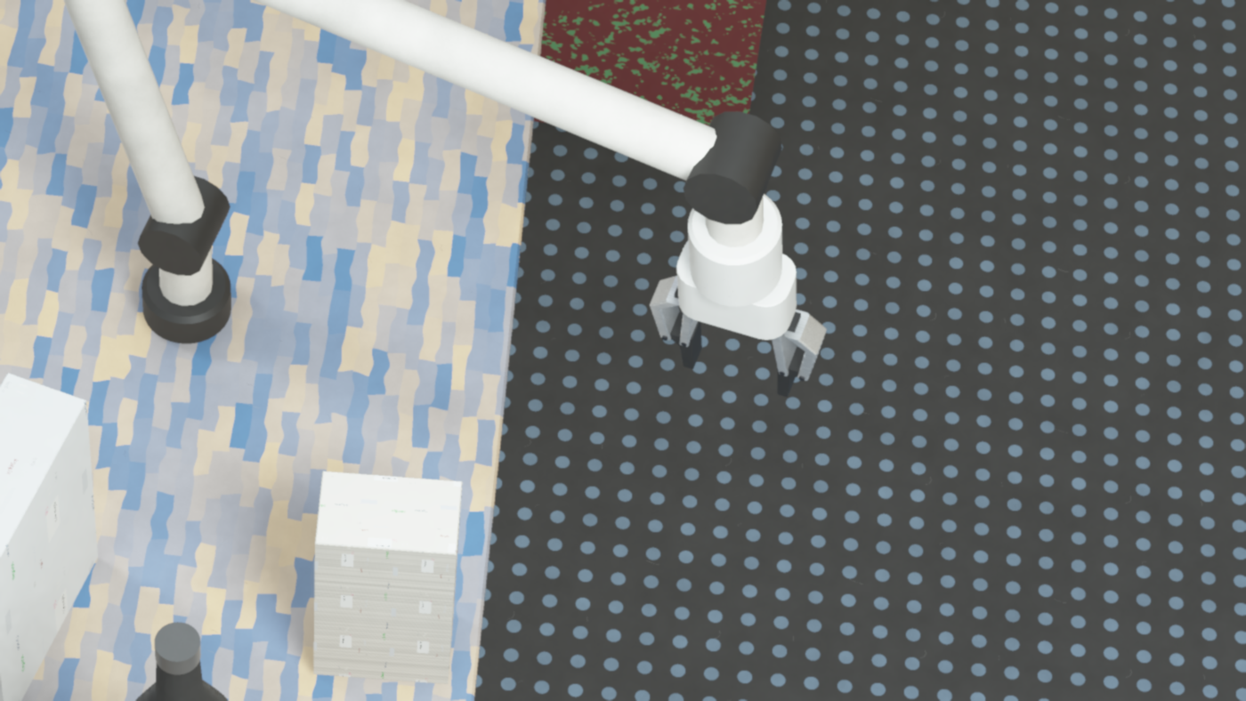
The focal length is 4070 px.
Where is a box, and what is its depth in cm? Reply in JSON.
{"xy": [385, 576], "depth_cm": 287.6}
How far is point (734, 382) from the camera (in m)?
3.96
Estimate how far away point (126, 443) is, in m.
3.10
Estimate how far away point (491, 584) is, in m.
3.81
